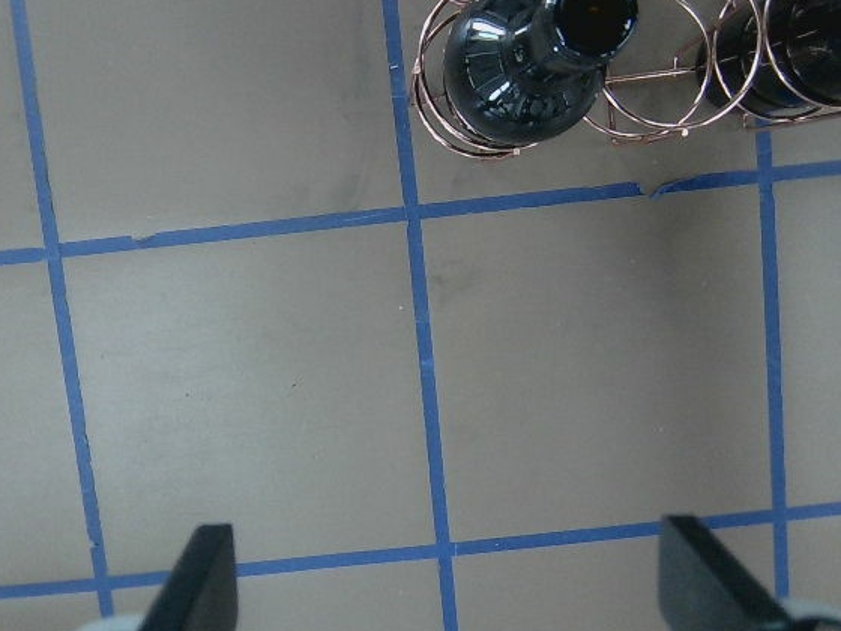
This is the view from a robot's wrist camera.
Where is the bottle @ [569, 23] relative to my fingertips, in my own frame?
[a] right 4.3 centimetres, down 13.2 centimetres, forward 6.5 centimetres
[b] left 4.3 centimetres, down 13.2 centimetres, forward 6.5 centimetres
[c] right 4.3 centimetres, up 13.2 centimetres, forward 6.5 centimetres
[d] left 4.3 centimetres, up 13.2 centimetres, forward 6.5 centimetres

[c]

